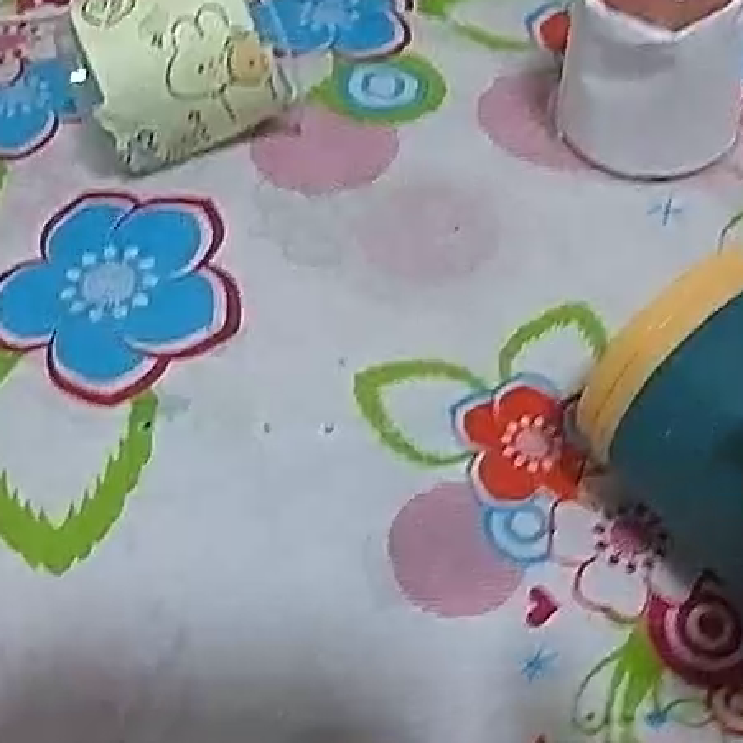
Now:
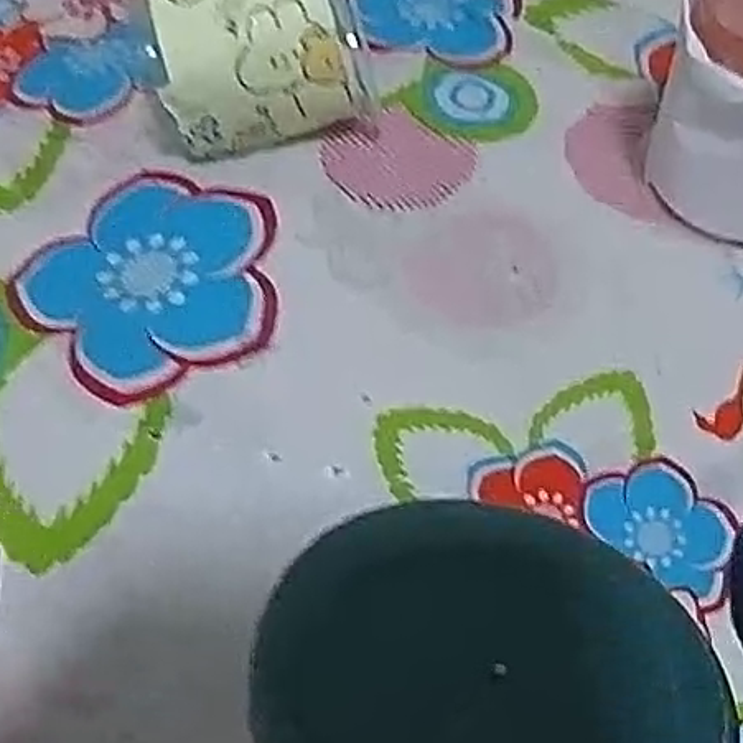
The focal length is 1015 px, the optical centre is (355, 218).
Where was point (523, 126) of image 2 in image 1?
[435, 104]
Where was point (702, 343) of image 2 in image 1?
[639, 269]
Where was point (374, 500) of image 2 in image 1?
[367, 450]
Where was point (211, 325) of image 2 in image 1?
[180, 320]
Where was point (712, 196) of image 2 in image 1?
[625, 138]
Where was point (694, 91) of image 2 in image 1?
[596, 42]
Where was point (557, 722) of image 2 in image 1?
moved
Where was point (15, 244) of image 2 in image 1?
out of view
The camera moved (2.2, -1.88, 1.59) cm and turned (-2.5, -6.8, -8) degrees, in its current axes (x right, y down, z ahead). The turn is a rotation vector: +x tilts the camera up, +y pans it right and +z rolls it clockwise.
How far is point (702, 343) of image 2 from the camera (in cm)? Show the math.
Match in image 1: (639, 269)
Lens distortion: too large to triangulate
Depth ≈ 28.3 cm
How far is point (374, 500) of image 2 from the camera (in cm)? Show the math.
Match in image 1: (367, 450)
Lens distortion: small
Corrected for the turn = (367, 450) rotated by (2.5, 6.8, 8) degrees = (458, 413)
Shift in y = 413 - 500 = -87 px
Pixels from centre = 413 - 218 = 195 px
Depth = (focal length · move down - pixels from centre · move ahead) / shift = (1015 · (-1.88) - 195 · 1.59) / (-87) = (-1908.2 - 310.05) / (-87) = -2218.25 / (-87) = 25.5 cm
